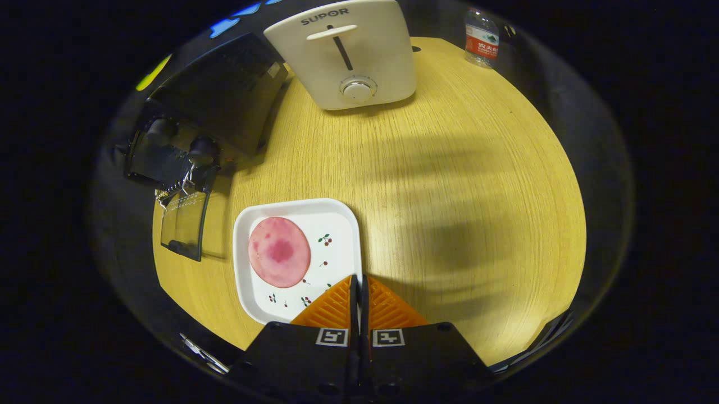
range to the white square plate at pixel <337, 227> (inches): 6
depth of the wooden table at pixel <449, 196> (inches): 6
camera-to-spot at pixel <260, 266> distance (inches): 6
